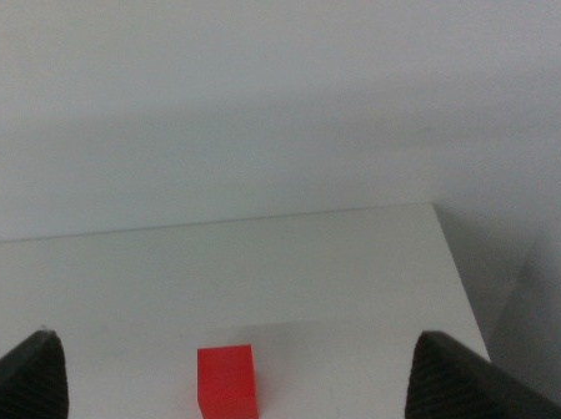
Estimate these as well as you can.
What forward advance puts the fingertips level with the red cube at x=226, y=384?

Approx. 31.6 centimetres.

